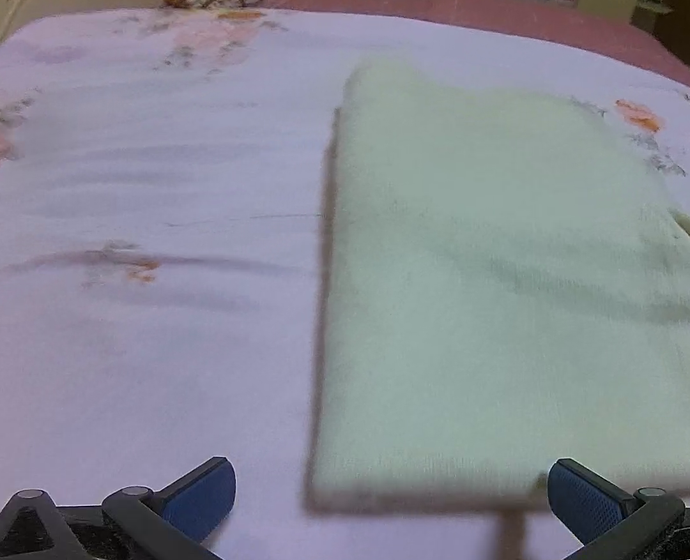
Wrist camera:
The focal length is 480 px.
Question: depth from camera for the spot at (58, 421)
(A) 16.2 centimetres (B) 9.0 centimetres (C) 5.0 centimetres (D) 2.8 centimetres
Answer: A

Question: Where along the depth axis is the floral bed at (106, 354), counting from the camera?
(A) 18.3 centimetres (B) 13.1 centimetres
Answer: A

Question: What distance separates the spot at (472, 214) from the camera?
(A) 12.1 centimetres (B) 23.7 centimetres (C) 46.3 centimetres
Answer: B

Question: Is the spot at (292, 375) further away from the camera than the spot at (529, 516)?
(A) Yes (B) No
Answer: A

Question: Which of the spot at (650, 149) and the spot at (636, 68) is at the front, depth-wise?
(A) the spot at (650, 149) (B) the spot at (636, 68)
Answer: A

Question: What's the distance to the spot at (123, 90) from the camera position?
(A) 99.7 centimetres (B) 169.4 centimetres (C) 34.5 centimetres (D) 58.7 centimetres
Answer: C

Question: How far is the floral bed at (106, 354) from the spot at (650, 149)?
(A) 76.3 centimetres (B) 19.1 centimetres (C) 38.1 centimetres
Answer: C

